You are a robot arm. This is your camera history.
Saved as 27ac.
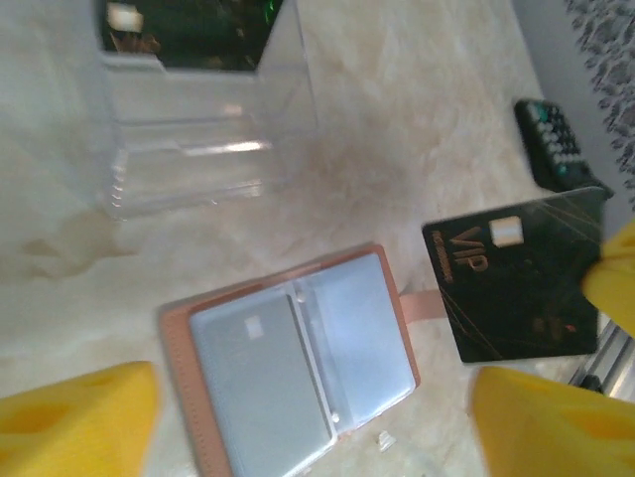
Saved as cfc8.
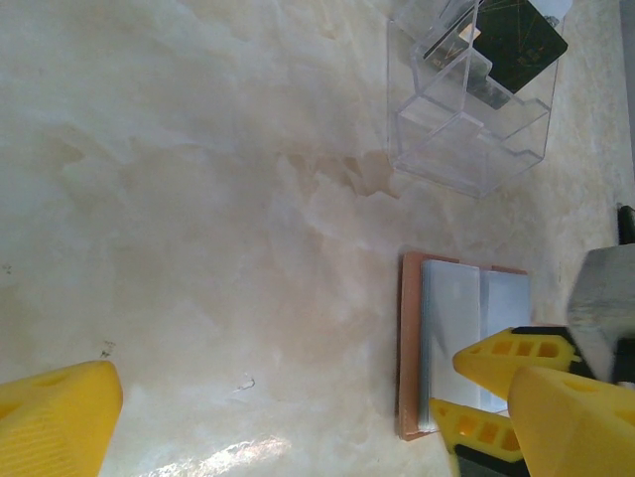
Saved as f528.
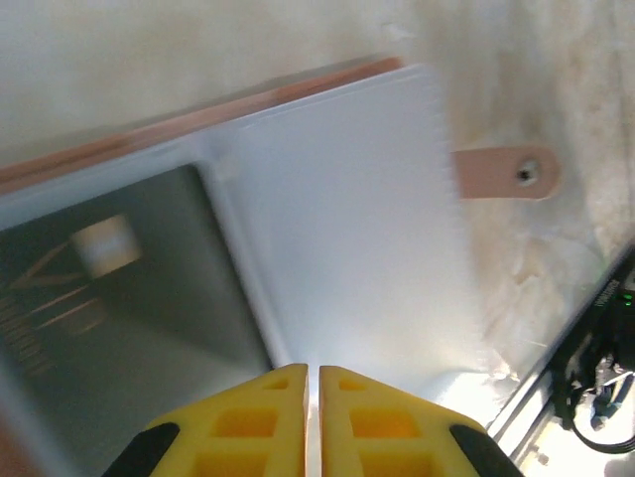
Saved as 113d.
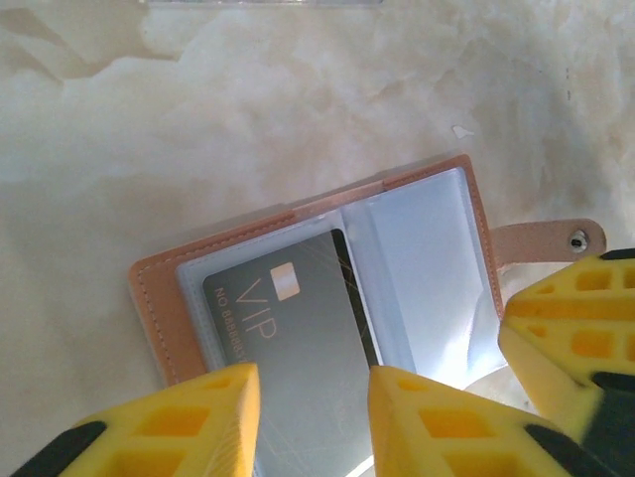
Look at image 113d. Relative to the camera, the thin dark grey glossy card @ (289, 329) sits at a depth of 0.133 m.
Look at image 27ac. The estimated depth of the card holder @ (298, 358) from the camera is 0.215 m.
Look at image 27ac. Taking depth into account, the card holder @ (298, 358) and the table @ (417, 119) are 0.236 m apart.
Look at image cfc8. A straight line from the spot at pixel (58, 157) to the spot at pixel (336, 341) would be 0.139 m long.
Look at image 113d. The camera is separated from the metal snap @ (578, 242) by 0.174 m.
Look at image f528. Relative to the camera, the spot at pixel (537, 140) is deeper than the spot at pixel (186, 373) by 0.115 m.
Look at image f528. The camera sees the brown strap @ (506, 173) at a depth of 0.150 m.
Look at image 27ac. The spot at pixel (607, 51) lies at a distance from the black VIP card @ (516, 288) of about 0.571 m.
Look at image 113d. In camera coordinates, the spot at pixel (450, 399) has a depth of 0.072 m.
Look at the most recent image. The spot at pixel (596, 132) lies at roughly 0.266 m from the camera.
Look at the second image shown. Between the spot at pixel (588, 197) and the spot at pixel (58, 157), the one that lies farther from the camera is the spot at pixel (588, 197).
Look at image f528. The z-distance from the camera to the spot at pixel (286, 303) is 0.128 m.
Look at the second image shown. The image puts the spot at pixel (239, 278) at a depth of 0.163 m.
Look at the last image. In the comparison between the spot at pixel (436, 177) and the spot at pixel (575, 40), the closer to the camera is the spot at pixel (436, 177).
